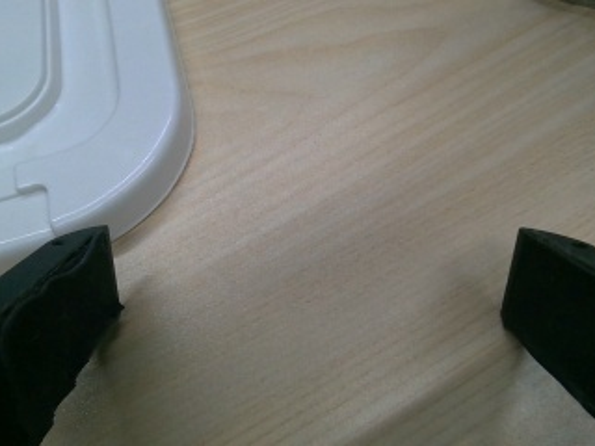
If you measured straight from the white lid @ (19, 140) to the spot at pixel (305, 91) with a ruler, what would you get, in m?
0.085 meters or so.
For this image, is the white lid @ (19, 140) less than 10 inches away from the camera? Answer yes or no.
Yes
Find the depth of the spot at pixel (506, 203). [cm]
Maybe 11.5 centimeters.
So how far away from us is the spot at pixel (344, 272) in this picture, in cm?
It's 10.4 centimeters away.
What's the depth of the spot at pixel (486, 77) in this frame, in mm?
The spot at pixel (486, 77) sits about 136 millimeters away.
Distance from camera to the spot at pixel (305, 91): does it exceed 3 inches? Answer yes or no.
Yes
